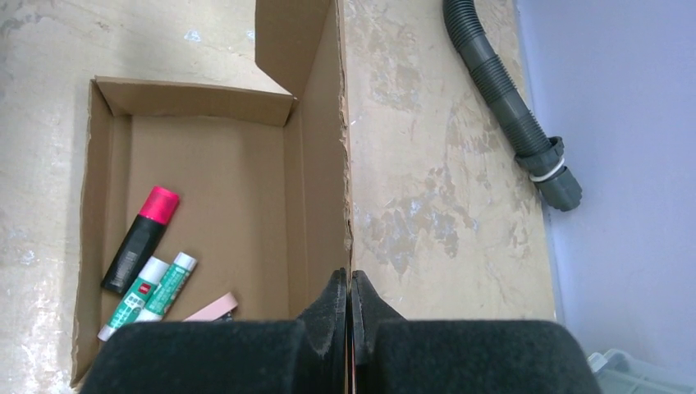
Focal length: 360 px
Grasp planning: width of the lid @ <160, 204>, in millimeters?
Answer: 27 mm.
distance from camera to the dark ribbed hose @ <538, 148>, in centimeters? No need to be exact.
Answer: 53 cm.
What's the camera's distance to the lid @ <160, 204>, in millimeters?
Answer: 348 mm.
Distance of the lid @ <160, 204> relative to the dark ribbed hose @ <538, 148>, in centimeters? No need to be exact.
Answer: 50 cm.
